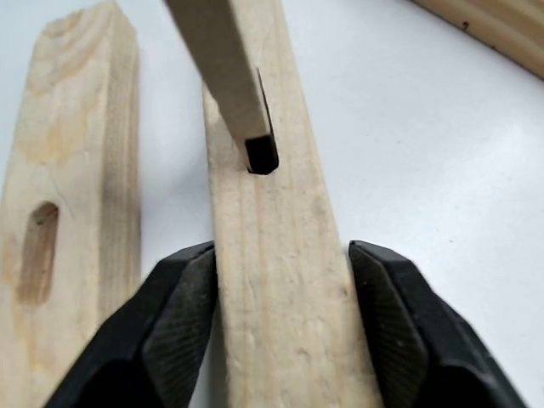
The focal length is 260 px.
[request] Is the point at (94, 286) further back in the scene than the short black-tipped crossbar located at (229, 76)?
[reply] yes
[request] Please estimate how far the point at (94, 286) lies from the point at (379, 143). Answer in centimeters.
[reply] 12.4 centimeters
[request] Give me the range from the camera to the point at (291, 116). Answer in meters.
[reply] 0.097 meters
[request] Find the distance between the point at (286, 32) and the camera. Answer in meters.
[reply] 0.110 meters
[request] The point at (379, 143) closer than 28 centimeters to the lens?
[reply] yes
